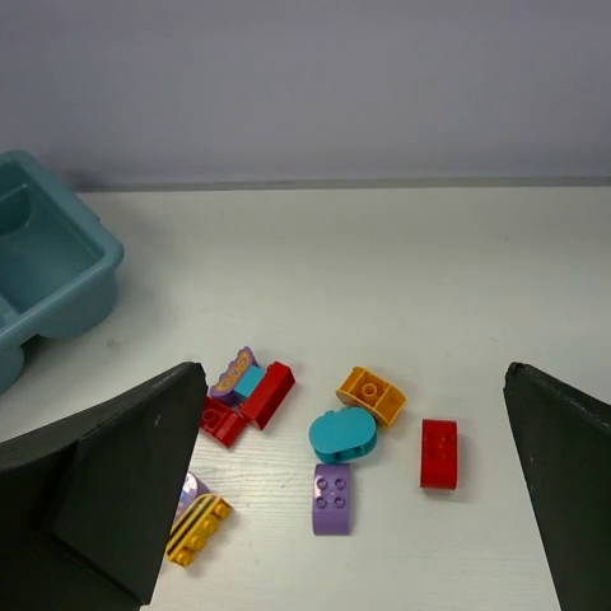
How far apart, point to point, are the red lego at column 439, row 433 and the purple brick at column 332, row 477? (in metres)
~0.104 m
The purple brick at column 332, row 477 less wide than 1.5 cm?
nope
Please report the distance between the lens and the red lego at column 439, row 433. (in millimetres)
~449 mm
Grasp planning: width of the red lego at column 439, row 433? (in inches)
~1.3 in
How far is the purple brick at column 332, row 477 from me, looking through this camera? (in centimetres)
~45.1 cm
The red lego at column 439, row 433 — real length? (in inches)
~2.3 in
